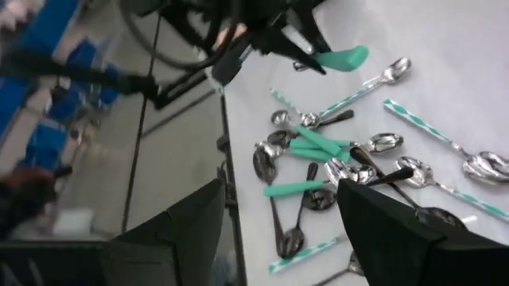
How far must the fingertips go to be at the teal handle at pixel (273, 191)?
Approximately 36.4 cm
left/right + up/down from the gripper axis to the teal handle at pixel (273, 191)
Right: 2.1 cm / down: 18.7 cm
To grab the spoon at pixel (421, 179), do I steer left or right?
Right
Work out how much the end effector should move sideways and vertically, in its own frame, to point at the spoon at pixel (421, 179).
Right: 22.1 cm / down: 11.5 cm
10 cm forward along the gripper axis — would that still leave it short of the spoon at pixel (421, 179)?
Yep
